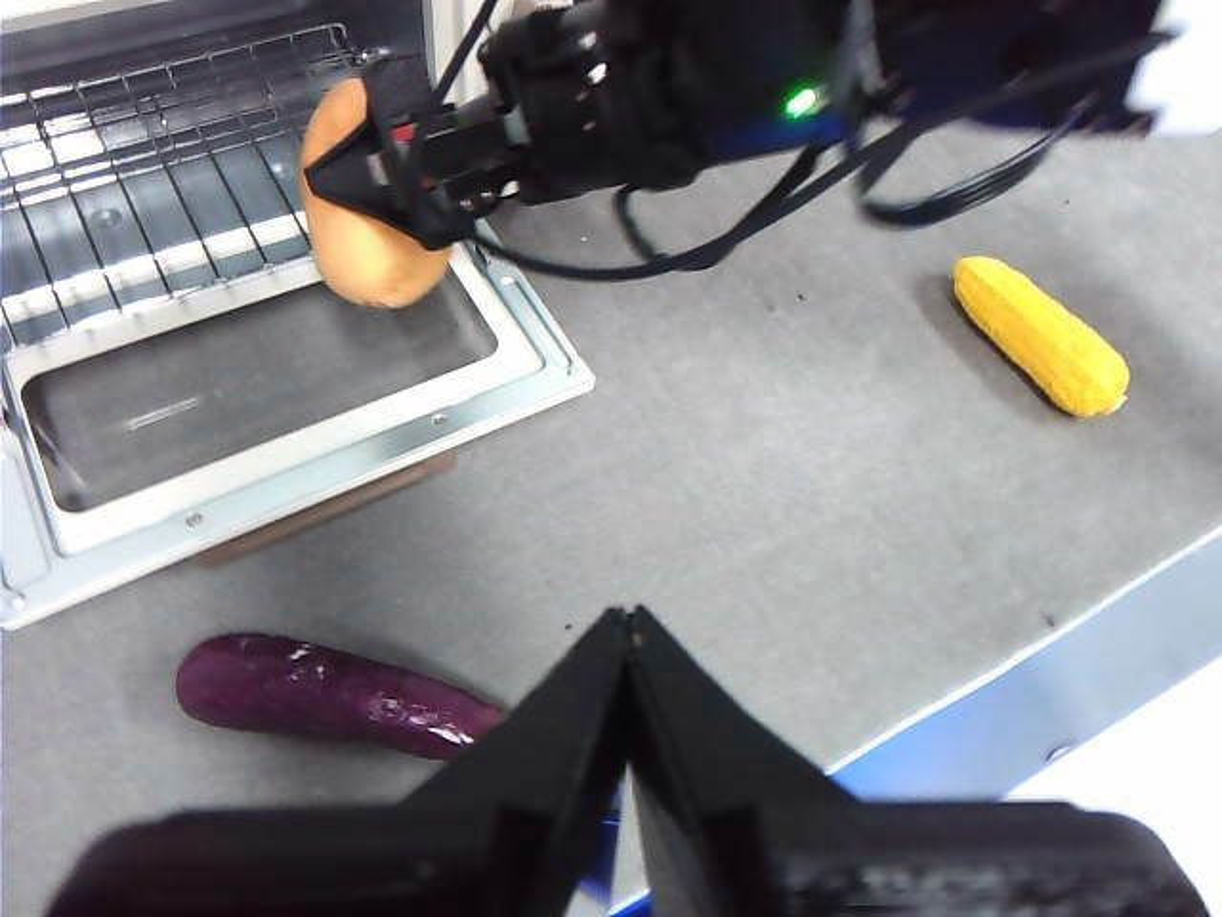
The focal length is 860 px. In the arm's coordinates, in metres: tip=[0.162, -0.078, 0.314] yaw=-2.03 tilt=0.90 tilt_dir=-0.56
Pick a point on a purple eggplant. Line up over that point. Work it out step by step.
Purple eggplant: at (260, 682)
Going straight down, the gripper lands at: (540, 884)
Error right in the image ≈ -0.129 m
Error up in the image ≈ 0.076 m
Image right, in the arm's axes = (cos(yaw), sin(yaw)) = (cos(-2.03), sin(-2.03)) = (-0.443, -0.896)
Image up, in the arm's axes = (-sin(yaw), cos(yaw)) = (0.896, -0.443)
Move = error right · image right + error up · image up = -0.129 · (-0.443, -0.896) + 0.076 · (0.896, -0.443) = (0.125, 0.082) m
New position = tip + move = (0.162, -0.078) + (0.125, 0.082) = (0.287, 0.004) m
Distance to move = √(0.125² + 0.082²) = 0.149 m
Lined up before the move (within 0.02 m)? 0.149 ≥ 0.02, so no
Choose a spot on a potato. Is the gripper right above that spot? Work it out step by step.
Potato: at (375, 266)
Going straight down, the gripper lands at: (540, 884)
Error right in the image ≈ -0.088 m
Error up in the image ≈ 0.224 m
Image right, in the arm's axes = (cos(yaw), sin(yaw)) = (cos(-2.03), sin(-2.03)) = (-0.443, -0.896)
Image up, in the arm's axes = (-sin(yaw), cos(yaw)) = (0.896, -0.443)
Move = error right · image right + error up · image up = -0.088 · (-0.443, -0.896) + 0.224 · (0.896, -0.443) = (0.240, -0.020) m
New position = tip + move = (0.162, -0.078) + (0.240, -0.020) = (0.402, -0.098) m
Distance to move = √(0.240² + (-0.020)²) = 0.241 m
Lined up (within 0.02 m)? 0.241 ≥ 0.02, so no
